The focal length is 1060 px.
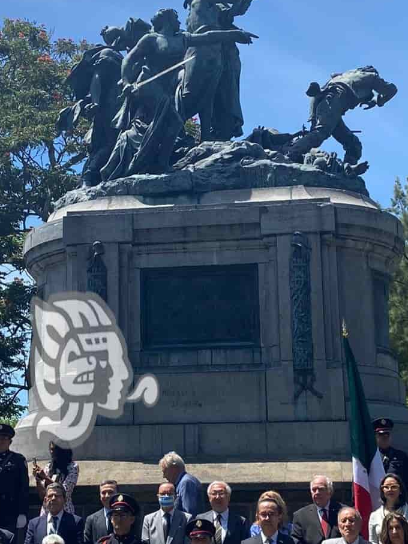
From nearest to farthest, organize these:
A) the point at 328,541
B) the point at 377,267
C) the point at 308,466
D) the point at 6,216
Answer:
the point at 328,541 < the point at 308,466 < the point at 377,267 < the point at 6,216

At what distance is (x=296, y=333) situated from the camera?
13.3 m

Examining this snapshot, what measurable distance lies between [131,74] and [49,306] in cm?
398

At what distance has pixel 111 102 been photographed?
16814 mm

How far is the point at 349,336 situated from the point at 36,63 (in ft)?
82.1

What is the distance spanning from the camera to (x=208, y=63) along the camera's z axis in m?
15.6

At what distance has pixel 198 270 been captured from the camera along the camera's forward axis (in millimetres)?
13863

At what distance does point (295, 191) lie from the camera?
1411 cm

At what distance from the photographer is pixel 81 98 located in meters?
17.4

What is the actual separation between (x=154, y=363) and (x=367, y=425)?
453cm

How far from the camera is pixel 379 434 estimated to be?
10040mm

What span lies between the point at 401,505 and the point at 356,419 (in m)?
1.37

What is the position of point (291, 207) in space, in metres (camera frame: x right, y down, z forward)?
(1.13, -0.83, 13.74)

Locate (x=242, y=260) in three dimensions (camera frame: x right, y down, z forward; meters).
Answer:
(0.49, -0.15, 13.77)

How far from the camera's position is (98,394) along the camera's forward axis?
13.5 metres

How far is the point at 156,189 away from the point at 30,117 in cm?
2007

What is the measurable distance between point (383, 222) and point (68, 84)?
6.27 m

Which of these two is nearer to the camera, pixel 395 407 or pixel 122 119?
pixel 395 407

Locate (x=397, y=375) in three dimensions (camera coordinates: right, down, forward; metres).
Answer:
(2.62, 1.40, 14.50)

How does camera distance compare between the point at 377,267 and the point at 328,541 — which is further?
the point at 377,267

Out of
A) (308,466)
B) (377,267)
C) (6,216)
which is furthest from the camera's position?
(6,216)

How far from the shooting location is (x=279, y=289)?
1351 centimetres

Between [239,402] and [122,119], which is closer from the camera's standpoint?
[239,402]
